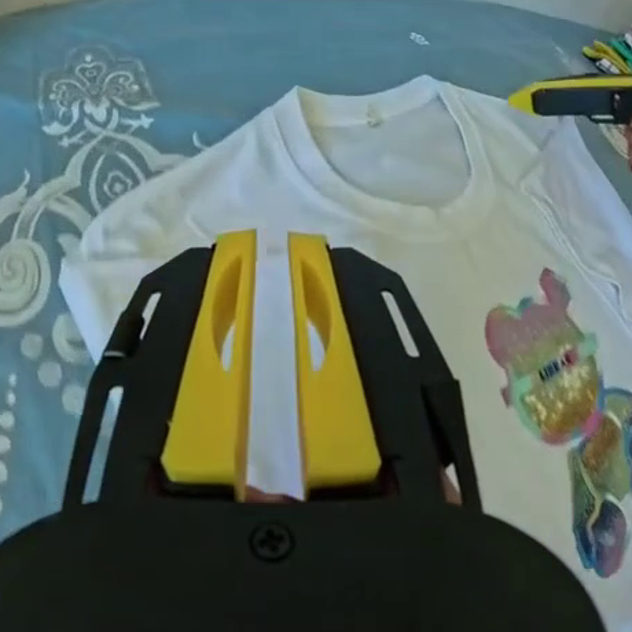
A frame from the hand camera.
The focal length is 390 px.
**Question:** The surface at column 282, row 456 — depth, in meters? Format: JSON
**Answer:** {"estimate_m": 0.213}

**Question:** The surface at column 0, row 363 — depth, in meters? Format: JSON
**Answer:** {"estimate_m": 0.184}

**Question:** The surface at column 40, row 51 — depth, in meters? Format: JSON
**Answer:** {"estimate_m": 0.251}

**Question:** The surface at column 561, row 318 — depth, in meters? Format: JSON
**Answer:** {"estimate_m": 0.304}

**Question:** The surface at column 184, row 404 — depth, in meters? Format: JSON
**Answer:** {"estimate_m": 0.073}

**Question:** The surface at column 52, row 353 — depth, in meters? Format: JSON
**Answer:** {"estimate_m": 0.197}

